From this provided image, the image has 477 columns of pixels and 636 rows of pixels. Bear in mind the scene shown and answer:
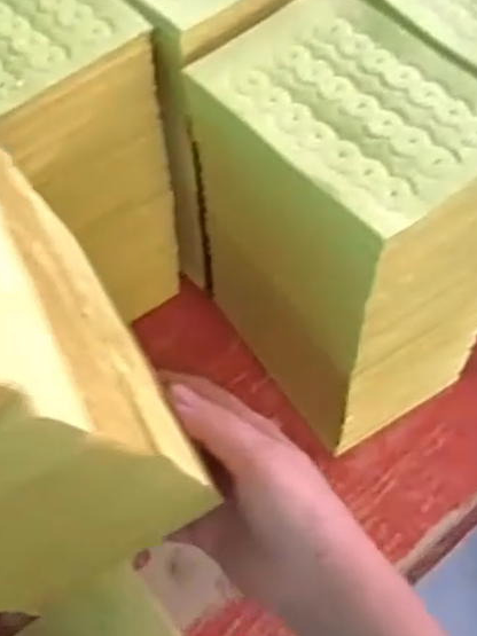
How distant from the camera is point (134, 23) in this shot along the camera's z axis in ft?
1.406

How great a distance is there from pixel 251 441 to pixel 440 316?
17.5 centimetres

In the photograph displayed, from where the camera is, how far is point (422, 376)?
526 mm

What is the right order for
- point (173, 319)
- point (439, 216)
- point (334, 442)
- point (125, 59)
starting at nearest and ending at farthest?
point (439, 216) → point (125, 59) → point (334, 442) → point (173, 319)

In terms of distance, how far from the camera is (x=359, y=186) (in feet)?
1.237

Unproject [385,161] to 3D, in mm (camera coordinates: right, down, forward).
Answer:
(74, -79, 387)

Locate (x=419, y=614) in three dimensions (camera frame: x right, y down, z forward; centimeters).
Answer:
(8.5, 14.0, 35.2)

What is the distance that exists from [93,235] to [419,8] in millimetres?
247

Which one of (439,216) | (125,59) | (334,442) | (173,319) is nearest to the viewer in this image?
(439,216)

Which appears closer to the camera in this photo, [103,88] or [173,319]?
[103,88]

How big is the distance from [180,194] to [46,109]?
0.135m

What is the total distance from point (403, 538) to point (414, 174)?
249mm

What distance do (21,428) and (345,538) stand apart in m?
0.196

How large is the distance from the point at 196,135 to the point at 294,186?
0.102 metres

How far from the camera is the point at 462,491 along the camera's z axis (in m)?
0.522

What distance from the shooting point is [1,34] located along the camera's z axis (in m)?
0.426

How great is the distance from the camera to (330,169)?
38.4cm

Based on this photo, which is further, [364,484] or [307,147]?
[364,484]

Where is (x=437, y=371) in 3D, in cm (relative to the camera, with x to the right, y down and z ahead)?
(14.1, 3.9, 53.7)

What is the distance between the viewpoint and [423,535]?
50.3cm

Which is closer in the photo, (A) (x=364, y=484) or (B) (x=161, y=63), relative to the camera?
(B) (x=161, y=63)

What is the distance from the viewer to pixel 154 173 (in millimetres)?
502

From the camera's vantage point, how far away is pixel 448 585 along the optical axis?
4.230ft
